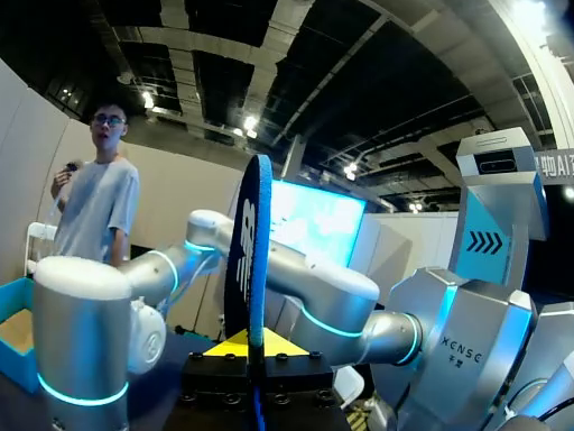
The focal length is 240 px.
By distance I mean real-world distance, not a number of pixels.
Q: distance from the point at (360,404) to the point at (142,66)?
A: approx. 726 cm
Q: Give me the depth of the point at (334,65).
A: approx. 352 cm
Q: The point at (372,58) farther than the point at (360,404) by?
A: approx. 126 cm
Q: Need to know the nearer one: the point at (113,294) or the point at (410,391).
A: the point at (113,294)
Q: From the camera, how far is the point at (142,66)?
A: approx. 403 cm
